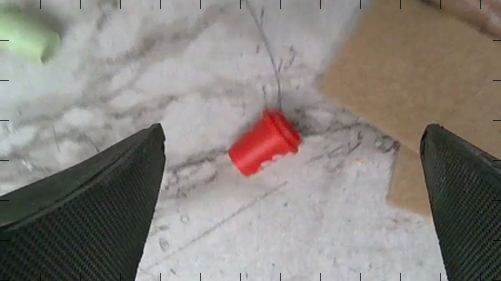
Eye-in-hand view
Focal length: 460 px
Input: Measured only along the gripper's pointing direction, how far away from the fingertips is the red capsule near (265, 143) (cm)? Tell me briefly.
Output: 8.2cm ahead.
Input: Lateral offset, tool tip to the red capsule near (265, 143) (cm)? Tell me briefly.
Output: About 1.6cm left, I think.
